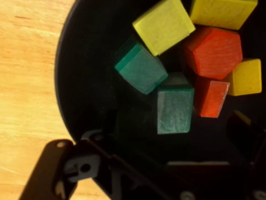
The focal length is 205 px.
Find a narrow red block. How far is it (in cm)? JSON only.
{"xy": [213, 99], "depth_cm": 16.0}
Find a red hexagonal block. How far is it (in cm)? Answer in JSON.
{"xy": [217, 52], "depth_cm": 14.6}
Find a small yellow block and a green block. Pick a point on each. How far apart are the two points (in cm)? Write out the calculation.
Small yellow block: at (245, 77), depth ≈ 15.9 cm
Green block: at (175, 111), depth ≈ 15.6 cm
Offset in the image plane ≈ 6.1 cm
Depth offset = 15.9 - 15.6 = 0.3 cm
Distance = √(offset in the image plane² + depth offset²) = √(6.1² + 0.3²) = 6.1 cm
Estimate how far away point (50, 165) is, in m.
0.090
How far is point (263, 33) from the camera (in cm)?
15.2
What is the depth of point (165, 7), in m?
0.131
